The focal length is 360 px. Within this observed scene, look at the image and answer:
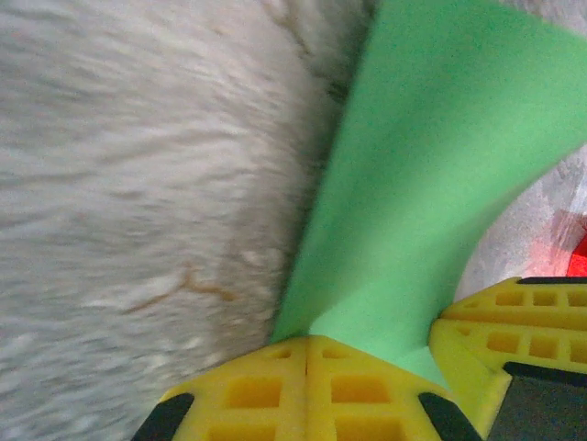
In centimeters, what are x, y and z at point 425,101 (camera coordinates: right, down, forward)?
(2.8, -2.7, 8.0)

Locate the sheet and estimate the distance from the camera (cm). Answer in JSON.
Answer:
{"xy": [431, 165], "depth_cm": 9.0}

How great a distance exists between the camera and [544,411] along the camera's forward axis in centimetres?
10.7

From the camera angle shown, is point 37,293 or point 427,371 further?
point 427,371

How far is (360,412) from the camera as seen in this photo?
57 mm

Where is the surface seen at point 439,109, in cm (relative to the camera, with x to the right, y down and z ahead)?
(3.3, -2.6, 8.2)

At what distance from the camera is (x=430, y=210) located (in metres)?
0.101

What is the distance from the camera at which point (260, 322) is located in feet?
0.263

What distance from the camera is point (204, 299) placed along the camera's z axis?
6.8 cm

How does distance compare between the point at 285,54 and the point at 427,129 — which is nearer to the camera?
the point at 285,54

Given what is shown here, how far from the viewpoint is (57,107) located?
4.4cm

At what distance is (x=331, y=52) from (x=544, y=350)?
11.4 centimetres

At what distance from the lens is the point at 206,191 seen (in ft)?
0.202

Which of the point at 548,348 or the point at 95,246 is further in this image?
the point at 548,348

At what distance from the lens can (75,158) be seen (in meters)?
0.047

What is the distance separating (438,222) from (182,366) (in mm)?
79

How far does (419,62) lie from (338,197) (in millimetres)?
33

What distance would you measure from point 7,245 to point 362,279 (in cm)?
7.9
